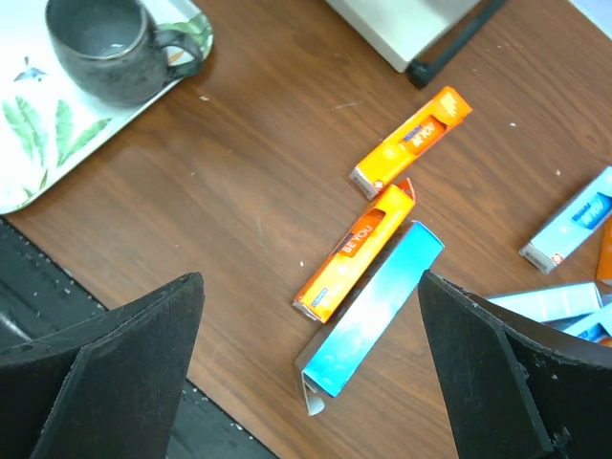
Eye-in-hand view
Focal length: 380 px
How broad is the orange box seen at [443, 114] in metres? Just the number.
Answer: 0.039
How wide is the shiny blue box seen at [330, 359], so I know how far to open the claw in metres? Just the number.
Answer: 0.046
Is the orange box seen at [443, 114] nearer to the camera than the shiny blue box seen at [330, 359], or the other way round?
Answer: shiny blue box
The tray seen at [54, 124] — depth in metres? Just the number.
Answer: 0.381
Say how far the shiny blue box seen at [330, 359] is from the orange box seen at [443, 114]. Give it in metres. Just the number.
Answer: 0.299
